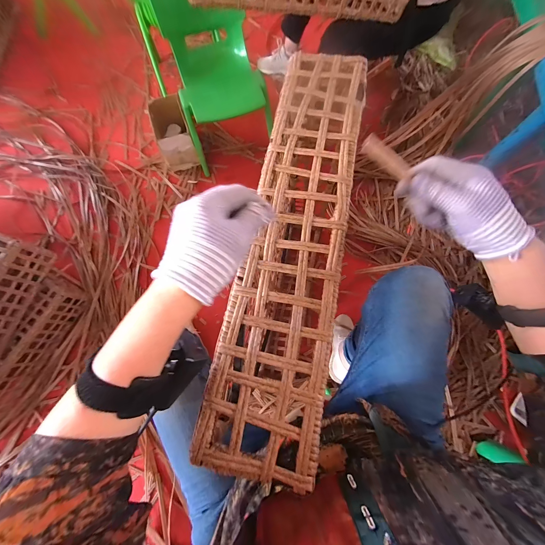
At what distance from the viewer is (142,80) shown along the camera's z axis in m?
1.328

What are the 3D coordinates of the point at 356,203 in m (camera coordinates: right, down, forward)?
(0.376, -0.308, 1.060)

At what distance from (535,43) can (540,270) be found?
0.896m

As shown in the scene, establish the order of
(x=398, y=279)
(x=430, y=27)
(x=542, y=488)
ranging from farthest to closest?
(x=430, y=27)
(x=398, y=279)
(x=542, y=488)

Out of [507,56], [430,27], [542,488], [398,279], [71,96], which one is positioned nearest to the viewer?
[542,488]

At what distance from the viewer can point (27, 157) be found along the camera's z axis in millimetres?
1200

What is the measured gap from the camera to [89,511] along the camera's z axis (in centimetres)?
16.5

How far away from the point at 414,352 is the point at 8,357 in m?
1.205

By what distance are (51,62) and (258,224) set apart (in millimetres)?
2183

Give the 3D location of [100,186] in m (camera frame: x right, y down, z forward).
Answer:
(-0.814, -0.408, 1.126)

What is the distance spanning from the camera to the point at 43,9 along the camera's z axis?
144.1 centimetres

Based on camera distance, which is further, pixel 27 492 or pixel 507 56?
pixel 507 56

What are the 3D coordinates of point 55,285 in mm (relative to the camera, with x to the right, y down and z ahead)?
(-781, 47, 856)

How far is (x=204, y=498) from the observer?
1.292 ft

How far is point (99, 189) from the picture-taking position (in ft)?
3.684

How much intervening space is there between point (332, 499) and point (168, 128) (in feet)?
4.511

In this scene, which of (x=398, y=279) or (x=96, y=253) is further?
(x=96, y=253)

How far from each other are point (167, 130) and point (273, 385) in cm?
126.8

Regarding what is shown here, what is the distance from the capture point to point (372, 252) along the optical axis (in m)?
1.003

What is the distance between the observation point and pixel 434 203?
269 mm

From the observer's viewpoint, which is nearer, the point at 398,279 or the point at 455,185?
the point at 455,185

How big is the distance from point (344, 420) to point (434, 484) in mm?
168

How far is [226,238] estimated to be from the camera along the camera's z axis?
0.203 m
